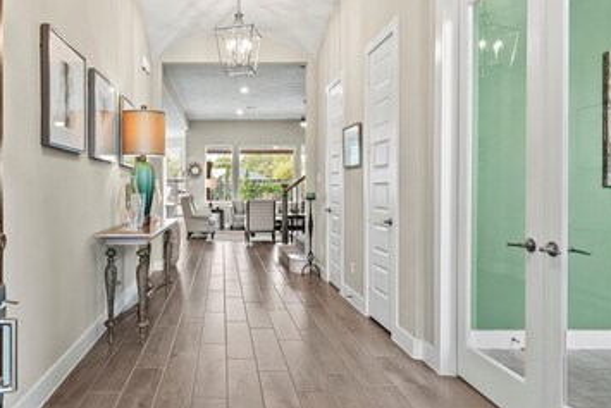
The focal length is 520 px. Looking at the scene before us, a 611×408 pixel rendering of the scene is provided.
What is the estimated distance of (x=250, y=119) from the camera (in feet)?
47.9

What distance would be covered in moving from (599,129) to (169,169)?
12685 mm

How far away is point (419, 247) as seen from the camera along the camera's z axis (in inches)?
136

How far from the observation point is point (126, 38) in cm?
468

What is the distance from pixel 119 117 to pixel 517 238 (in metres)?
3.21

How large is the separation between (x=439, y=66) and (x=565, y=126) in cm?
106

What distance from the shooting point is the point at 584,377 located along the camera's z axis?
89.1 inches

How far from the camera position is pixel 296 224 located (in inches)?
443

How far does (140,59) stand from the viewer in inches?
213

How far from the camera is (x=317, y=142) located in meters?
6.82

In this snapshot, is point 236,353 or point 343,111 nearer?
point 236,353

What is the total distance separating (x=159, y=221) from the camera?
451cm

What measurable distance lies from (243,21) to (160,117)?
2431 millimetres

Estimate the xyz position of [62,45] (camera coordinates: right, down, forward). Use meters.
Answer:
(-1.38, -0.90, 2.73)

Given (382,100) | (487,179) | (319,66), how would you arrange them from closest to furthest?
(487,179)
(382,100)
(319,66)

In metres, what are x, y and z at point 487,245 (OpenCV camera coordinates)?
(0.92, 0.21, 2.92)

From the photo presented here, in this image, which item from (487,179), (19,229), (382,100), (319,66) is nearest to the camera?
(19,229)

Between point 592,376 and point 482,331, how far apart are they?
0.74 m

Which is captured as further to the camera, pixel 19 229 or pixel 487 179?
pixel 487 179

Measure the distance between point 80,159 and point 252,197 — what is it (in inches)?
449

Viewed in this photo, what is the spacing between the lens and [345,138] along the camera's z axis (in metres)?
5.26

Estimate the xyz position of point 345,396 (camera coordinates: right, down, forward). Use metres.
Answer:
(0.18, 0.99, 2.80)
